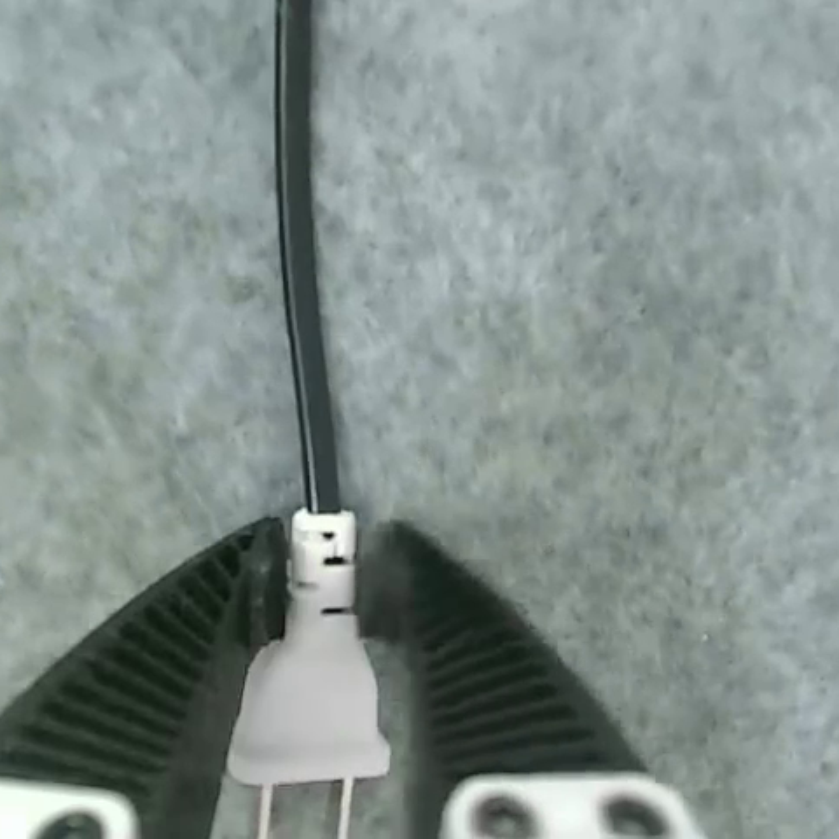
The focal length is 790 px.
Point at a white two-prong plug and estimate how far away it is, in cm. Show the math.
Location: (305, 729)
Opposite edges: (308, 513), (308, 782)
Size in pixels = 782 − 513 = 269 px
True size ≈ 4.3 cm
Distance from the camera = focal length × true size ÷ size in pixels = 790 × 4.3 ÷ 269 = 12.6 cm
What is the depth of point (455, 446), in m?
0.14
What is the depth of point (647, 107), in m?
0.15
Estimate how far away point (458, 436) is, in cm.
14.0
